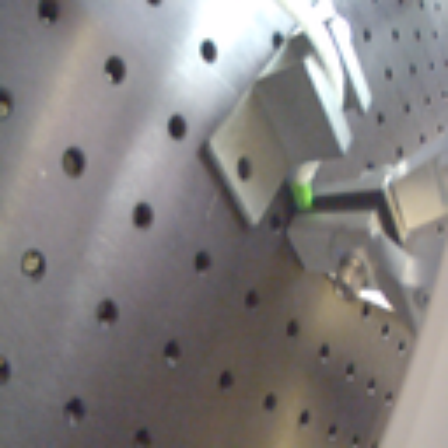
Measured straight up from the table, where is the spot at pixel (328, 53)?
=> It's 3.4 centimetres up.
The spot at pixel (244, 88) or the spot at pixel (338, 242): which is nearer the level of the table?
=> It's the spot at pixel (244, 88).
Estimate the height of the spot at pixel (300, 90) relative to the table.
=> It's 2.2 centimetres up.
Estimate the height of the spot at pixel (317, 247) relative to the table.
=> It's 1.9 centimetres up.
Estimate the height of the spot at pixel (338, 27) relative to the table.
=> Its height is 2.8 centimetres.
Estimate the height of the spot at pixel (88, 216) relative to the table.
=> It's 0.0 centimetres up.
